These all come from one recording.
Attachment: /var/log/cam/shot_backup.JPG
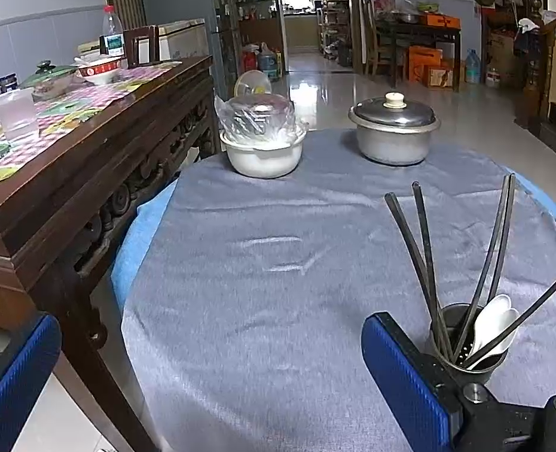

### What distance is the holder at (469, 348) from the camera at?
0.303 m

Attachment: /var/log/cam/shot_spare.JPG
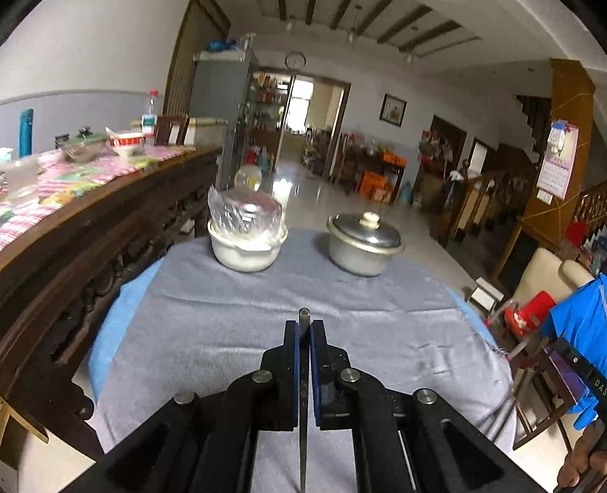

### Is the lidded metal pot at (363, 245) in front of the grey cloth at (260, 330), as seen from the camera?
no

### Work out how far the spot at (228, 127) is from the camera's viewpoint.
2.521 m

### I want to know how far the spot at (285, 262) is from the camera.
0.611 m

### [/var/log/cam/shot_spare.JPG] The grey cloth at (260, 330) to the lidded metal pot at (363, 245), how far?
0.314 m

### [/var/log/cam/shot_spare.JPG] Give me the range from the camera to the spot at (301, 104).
4.316 m

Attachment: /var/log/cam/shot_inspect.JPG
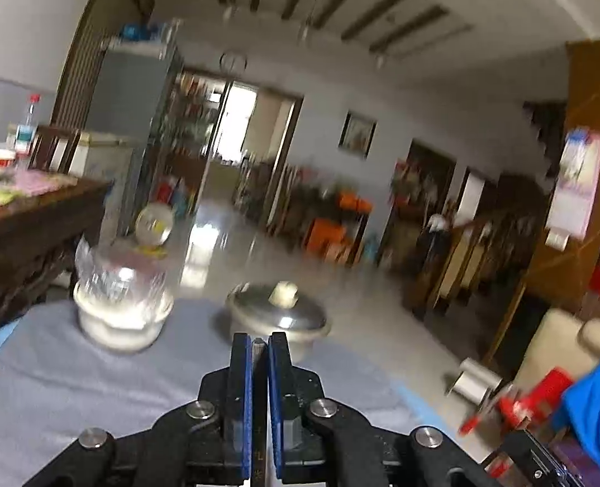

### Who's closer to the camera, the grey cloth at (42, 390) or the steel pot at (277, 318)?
the grey cloth

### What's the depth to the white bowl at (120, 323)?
0.473 m

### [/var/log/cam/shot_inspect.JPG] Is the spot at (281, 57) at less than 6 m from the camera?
yes

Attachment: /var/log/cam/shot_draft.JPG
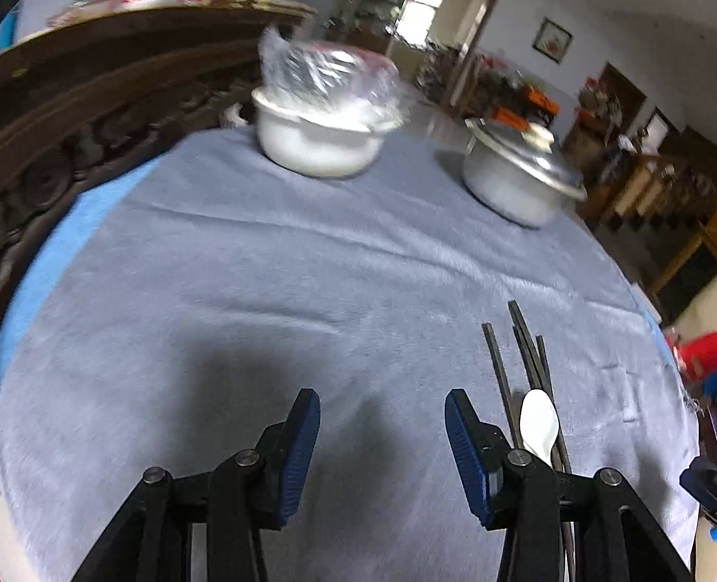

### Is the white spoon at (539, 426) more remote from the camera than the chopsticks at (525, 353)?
no

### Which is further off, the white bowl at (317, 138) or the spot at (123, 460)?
the white bowl at (317, 138)

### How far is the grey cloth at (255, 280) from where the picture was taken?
0.239 m

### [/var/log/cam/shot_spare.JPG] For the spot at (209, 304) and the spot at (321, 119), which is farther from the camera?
the spot at (321, 119)

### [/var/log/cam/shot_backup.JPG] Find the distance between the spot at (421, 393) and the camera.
0.086 m

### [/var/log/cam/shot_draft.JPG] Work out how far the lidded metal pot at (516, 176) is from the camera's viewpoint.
0.384 m

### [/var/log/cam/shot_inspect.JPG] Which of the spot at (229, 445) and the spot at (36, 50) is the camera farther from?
the spot at (36, 50)

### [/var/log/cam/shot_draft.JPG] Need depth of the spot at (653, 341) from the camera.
0.360 m

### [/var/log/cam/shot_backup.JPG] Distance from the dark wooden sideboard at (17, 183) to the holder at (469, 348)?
0.513 m

